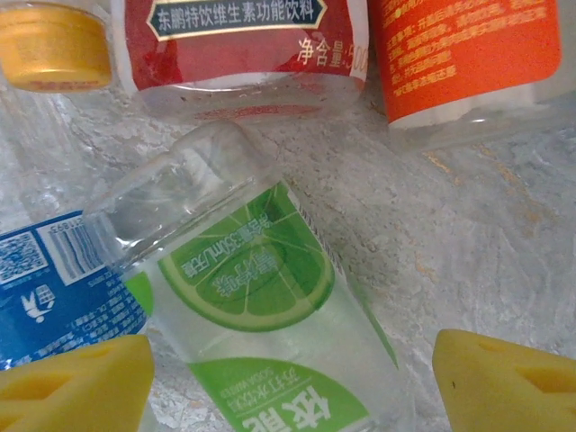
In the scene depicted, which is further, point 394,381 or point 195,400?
point 195,400

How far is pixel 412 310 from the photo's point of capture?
0.15 m

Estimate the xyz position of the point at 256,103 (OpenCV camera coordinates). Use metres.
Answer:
(-0.009, -0.030, 0.095)

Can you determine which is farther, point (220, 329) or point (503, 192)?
point (503, 192)

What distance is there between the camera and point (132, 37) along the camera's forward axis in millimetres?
77

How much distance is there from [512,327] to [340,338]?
3.86 inches

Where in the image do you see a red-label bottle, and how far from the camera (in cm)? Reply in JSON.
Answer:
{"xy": [243, 36], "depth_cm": 7.4}

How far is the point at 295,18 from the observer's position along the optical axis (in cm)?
7.4

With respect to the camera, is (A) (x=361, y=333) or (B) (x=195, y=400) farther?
(B) (x=195, y=400)

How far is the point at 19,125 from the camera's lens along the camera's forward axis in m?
0.15

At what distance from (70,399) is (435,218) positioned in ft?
0.44

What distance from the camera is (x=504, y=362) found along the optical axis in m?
0.07

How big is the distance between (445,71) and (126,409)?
11.0cm

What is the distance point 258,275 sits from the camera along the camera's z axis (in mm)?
94

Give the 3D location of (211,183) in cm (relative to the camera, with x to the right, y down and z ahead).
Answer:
(-2.1, -0.9, 9.6)

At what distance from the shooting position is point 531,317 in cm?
15.2

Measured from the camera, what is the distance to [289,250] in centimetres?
9.6
